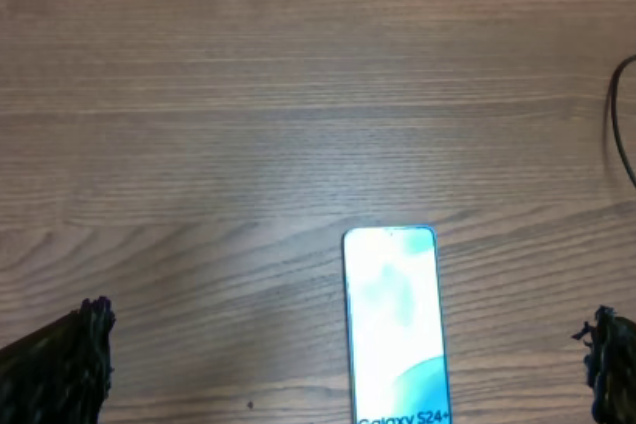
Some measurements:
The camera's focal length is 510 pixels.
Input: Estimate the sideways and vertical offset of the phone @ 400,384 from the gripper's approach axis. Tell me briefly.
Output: You'd move 3.5 cm to the right and 24.6 cm down.
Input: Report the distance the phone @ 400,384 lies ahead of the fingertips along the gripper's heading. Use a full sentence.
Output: Along the tool axis, the phone @ 400,384 sits beyond the tool tip by 19.5 cm.
